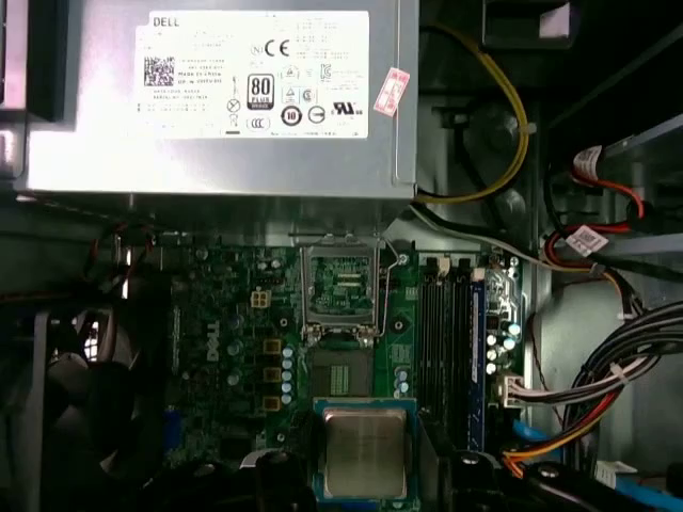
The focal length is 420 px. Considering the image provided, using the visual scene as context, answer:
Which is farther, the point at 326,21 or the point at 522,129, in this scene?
the point at 522,129

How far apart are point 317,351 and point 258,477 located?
17.6 cm

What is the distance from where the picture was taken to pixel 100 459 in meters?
0.180

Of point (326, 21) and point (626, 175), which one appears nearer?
point (326, 21)

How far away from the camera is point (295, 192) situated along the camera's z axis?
137 millimetres

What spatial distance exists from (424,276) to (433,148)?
0.089 metres

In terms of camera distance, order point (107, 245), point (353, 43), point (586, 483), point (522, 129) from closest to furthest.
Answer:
point (586, 483)
point (353, 43)
point (522, 129)
point (107, 245)

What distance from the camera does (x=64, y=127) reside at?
0.138 m

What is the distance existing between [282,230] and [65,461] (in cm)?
15.6

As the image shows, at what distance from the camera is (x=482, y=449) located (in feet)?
0.789

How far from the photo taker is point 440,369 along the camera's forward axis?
0.884 ft

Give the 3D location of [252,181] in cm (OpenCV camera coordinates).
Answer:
(-2.9, -2.6, 13.8)

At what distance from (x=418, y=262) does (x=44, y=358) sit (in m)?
0.206

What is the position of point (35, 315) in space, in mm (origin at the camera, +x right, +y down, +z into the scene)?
(-101, 18, 138)

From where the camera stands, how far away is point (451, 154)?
11.36 inches

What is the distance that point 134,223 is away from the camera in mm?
225

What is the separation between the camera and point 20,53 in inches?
5.09
